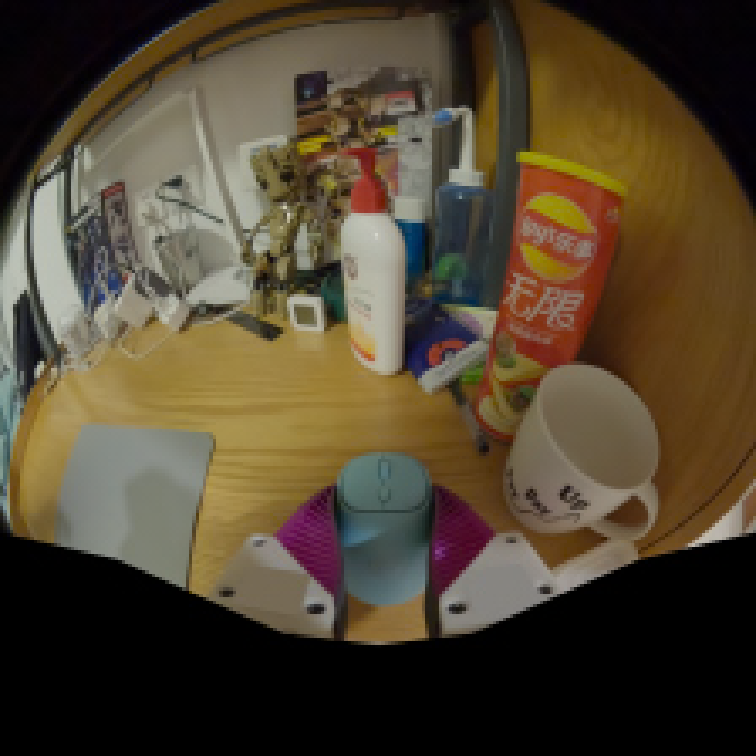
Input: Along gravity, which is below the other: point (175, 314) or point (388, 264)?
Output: point (175, 314)
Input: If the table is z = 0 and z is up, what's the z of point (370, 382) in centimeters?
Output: 0
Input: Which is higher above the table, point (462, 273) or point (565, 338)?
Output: point (565, 338)
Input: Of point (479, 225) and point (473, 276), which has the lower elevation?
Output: point (473, 276)
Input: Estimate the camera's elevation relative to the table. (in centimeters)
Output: 20
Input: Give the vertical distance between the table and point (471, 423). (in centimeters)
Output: 0
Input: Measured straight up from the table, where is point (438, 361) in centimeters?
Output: 2
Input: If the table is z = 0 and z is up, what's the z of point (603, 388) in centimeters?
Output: 8
